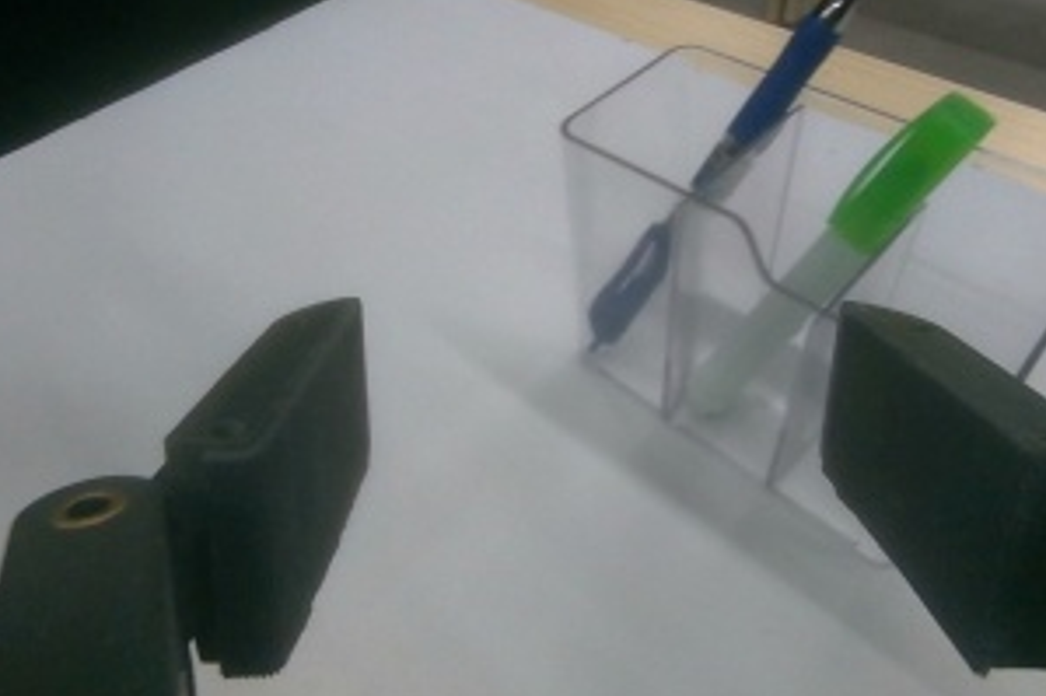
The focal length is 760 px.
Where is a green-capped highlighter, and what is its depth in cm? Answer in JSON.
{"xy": [932, 145], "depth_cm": 18.1}
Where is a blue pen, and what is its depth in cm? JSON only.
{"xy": [624, 295], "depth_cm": 23.8}
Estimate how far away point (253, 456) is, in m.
0.07
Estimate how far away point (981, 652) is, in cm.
7.3
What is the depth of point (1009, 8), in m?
1.75
